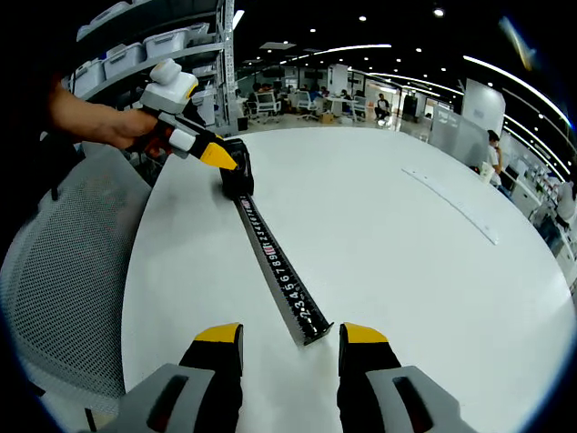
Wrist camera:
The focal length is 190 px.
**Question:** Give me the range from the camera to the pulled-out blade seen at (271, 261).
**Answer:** Around 184 mm

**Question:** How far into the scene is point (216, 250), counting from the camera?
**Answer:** Around 209 mm

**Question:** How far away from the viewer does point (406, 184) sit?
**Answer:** Around 339 mm

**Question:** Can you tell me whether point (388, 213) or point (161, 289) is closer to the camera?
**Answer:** Point (161, 289)

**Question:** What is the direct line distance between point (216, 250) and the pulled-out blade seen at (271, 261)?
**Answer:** Around 72 mm

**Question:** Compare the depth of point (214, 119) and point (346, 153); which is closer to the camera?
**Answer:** Point (346, 153)

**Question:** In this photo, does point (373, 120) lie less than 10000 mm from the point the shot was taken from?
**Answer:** Yep

